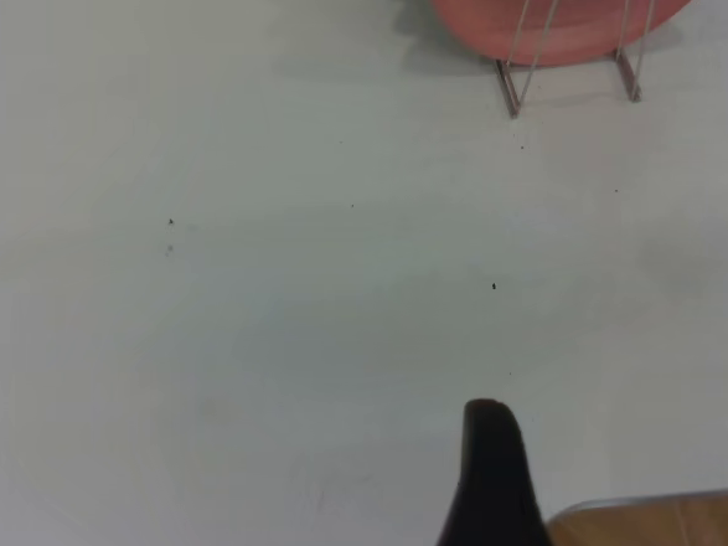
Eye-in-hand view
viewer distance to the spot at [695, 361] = 17 in.
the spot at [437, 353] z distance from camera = 18 in.
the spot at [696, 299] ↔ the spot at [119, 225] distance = 15 in.
